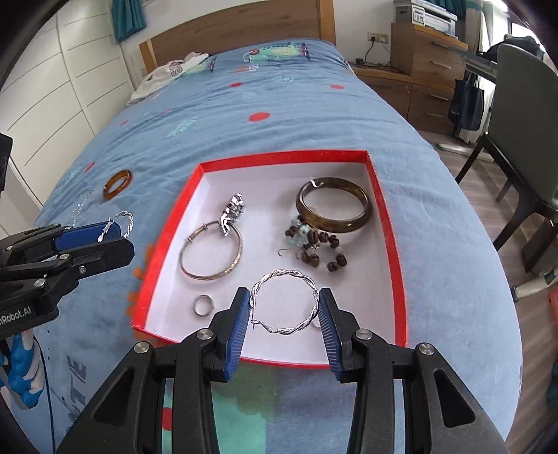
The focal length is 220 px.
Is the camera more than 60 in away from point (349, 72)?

no

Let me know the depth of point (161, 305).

17.5 cm

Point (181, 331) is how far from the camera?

16.7 cm

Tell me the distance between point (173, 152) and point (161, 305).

29.6 cm

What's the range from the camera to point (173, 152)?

34.4 cm

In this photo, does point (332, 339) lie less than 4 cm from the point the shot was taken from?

no

